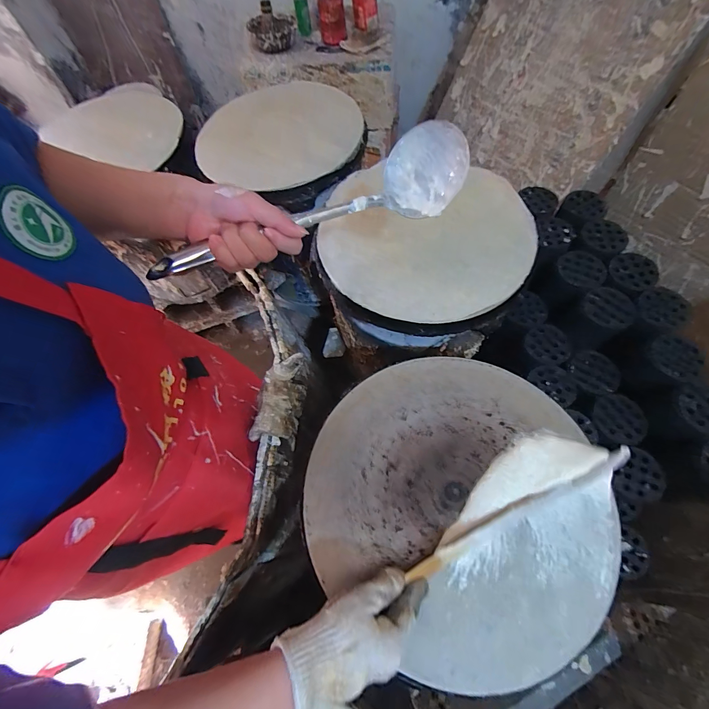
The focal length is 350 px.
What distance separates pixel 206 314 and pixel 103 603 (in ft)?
3.529

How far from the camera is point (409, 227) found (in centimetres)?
64.1

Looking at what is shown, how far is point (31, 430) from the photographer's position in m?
0.212

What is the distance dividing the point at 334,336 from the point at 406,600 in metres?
0.612

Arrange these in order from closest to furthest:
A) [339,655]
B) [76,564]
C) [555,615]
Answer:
[76,564] < [339,655] < [555,615]

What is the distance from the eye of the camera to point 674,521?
858 mm

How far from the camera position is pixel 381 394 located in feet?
1.685

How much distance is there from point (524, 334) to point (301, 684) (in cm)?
73.0

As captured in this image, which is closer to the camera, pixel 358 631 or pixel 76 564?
pixel 76 564

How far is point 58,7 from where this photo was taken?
4.658 feet

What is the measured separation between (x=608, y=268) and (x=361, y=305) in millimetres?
584

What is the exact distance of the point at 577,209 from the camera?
858 mm

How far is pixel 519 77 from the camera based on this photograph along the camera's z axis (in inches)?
41.27

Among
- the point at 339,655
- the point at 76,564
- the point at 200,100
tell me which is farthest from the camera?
the point at 200,100

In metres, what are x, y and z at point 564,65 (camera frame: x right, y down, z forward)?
(0.575, -0.789, 0.956)

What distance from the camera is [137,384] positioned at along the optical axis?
271mm

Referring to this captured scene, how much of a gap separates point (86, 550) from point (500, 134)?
1.398 m

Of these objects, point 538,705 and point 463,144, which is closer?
point 463,144

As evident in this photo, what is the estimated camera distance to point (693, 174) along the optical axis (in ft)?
2.930

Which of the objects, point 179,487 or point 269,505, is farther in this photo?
point 269,505

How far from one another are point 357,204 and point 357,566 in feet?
1.378

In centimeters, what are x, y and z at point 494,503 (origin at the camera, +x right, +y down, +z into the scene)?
(17.1, 18.2, 42.7)

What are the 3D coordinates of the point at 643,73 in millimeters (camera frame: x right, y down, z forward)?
(684, -666, 827)
